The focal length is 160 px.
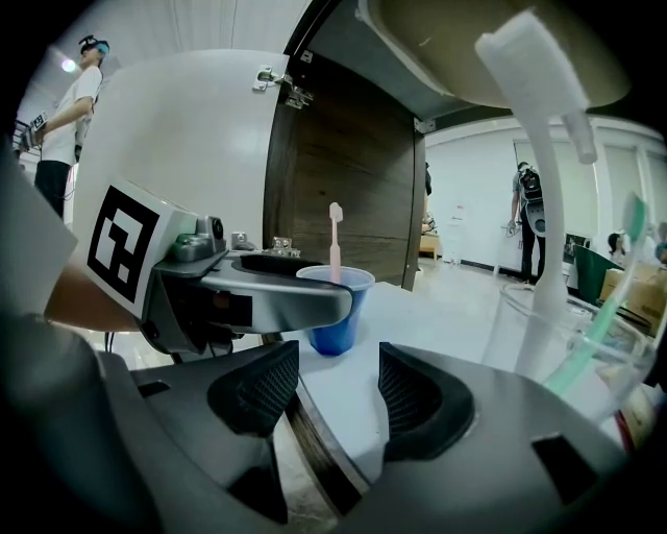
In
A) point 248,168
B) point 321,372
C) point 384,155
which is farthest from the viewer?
point 384,155

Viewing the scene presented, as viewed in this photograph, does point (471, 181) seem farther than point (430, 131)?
Yes

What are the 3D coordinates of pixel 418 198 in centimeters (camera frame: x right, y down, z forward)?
(25.3, -20.3, 41.6)

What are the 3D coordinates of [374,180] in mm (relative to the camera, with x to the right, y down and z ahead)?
(93, -194, 324)

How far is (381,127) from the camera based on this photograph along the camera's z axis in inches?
11.97

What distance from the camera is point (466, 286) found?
3.878 feet

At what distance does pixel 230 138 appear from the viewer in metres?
0.159

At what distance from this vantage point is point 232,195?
182mm

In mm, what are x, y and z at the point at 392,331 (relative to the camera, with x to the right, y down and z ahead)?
(77, 84, 190)

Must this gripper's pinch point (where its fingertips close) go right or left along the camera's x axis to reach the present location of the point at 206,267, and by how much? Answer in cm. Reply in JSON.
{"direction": "left", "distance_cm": 6.8}

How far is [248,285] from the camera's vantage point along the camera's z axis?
0.259 feet

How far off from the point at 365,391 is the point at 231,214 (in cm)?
24.9

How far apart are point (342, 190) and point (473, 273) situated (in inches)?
96.55

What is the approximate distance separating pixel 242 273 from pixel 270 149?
22.6 centimetres

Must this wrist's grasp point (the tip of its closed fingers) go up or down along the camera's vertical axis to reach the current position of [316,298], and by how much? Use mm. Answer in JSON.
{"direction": "up", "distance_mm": 34}

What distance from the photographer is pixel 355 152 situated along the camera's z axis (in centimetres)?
28.5

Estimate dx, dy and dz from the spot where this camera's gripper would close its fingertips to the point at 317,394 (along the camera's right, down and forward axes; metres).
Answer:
(-0.005, 0.045, -0.005)

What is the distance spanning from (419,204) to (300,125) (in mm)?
381

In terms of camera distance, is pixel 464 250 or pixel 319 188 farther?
pixel 464 250

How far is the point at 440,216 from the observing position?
114.76 inches

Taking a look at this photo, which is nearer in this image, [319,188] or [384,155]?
[319,188]

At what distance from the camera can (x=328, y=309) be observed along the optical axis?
0.311ft

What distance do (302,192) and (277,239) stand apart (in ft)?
0.298

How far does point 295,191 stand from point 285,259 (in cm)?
14.8

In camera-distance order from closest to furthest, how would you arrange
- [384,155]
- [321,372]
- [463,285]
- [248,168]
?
[321,372]
[248,168]
[384,155]
[463,285]

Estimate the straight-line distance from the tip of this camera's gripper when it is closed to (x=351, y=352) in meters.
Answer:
0.064

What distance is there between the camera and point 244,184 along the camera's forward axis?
0.185 m
